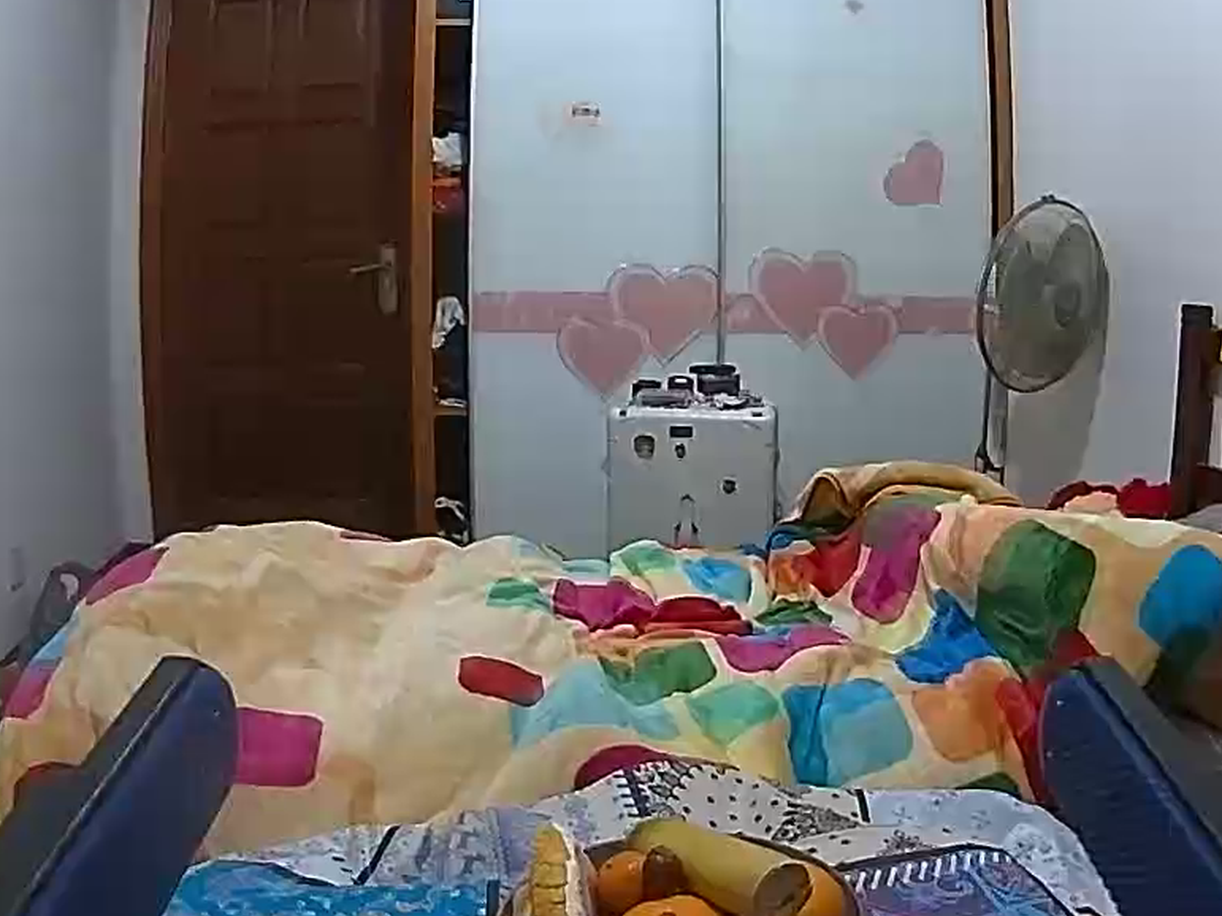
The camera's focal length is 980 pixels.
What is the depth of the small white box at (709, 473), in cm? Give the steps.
True size: about 35.8 cm
Endpoints: (607, 473), (777, 473)
Size in the image = 777 - 607 = 170 px
Depth = focal length * true size / size in the image = 980 * 35.8 / 170 = 206.4 cm
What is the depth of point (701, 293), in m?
2.395
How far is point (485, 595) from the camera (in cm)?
112.2
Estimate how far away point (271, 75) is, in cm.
269.9
